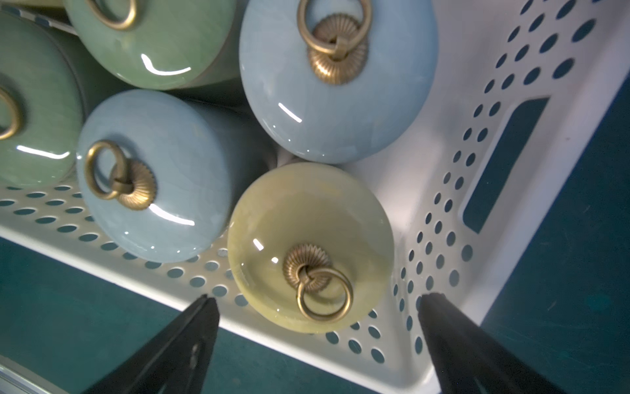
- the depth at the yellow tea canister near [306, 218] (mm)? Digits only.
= 96
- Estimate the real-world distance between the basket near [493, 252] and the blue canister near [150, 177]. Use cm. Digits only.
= 16.6
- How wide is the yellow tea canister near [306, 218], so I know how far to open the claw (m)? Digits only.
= 0.076
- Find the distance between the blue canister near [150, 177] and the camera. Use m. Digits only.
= 0.094
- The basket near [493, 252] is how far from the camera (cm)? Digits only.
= 11.2
